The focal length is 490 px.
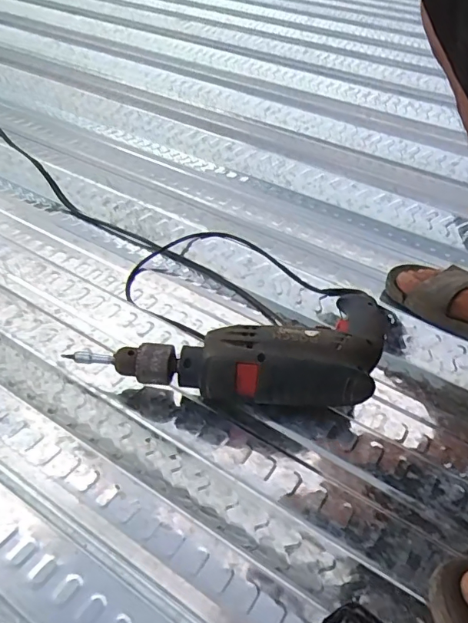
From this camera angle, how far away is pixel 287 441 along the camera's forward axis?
479 mm

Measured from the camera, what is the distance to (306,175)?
0.977 metres

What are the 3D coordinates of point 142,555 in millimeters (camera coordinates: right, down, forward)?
(-79, 213, 424)

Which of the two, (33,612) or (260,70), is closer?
(33,612)

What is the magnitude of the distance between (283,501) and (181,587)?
4.34 inches

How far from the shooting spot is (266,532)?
16.87 inches

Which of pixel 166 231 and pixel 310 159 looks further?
pixel 310 159

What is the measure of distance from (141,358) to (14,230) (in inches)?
17.64

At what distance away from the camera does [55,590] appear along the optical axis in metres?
0.398

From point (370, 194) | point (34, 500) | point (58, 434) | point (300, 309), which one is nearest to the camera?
point (34, 500)

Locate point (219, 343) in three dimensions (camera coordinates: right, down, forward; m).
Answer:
(-0.014, 0.031, 0.477)

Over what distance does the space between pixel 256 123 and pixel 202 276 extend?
64.6 cm

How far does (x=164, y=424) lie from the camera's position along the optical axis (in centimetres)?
48.0

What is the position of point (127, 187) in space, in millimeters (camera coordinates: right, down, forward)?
(-181, -212, 834)

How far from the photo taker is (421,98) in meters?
1.457

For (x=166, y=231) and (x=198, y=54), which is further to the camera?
(x=198, y=54)

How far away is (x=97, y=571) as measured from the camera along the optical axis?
41.1 cm

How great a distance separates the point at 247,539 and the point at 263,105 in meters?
1.154

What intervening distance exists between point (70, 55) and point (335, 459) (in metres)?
1.565

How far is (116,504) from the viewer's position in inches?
18.13

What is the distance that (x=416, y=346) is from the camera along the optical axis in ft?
2.083

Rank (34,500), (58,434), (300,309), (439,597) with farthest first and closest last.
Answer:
(300,309), (58,434), (34,500), (439,597)

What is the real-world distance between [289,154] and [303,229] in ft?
0.963
